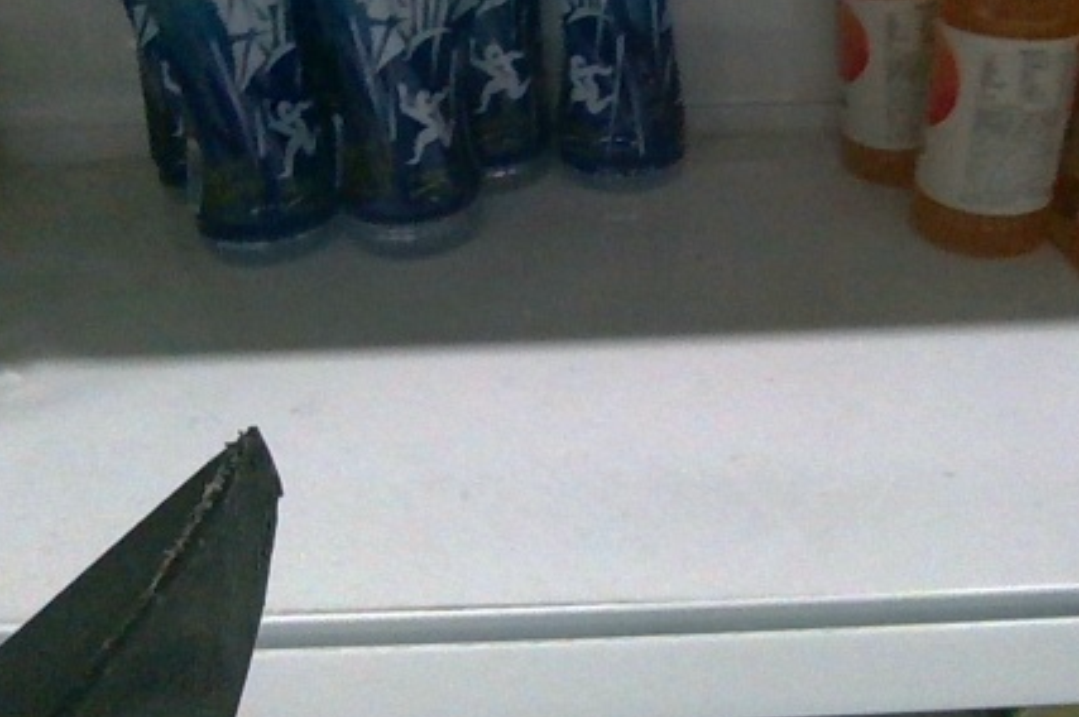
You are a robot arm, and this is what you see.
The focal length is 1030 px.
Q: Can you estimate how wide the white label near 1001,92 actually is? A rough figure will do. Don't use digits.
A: fifty-seven millimetres
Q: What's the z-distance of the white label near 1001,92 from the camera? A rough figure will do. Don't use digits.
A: four hundred thirty-three millimetres
